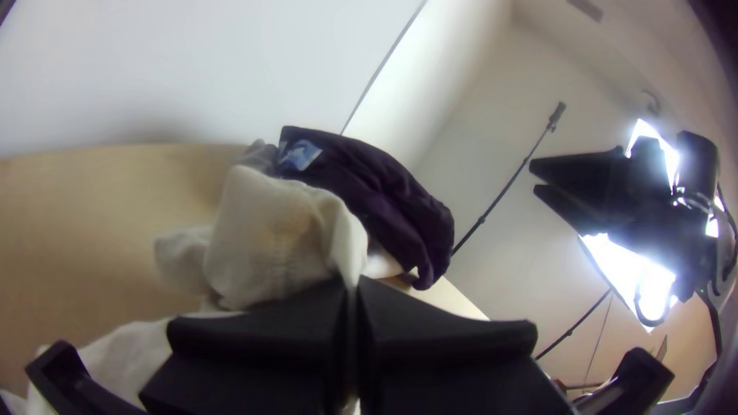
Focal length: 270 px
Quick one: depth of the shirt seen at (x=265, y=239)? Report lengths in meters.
0.103 meters

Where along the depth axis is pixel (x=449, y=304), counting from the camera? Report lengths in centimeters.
39.7 centimeters

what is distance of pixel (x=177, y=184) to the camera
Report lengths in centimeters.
28.9 centimeters

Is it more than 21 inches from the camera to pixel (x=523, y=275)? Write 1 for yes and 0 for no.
1

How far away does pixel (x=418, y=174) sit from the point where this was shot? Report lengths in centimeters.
164.6 centimeters

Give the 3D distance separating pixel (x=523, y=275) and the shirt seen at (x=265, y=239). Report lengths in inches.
64.6 inches

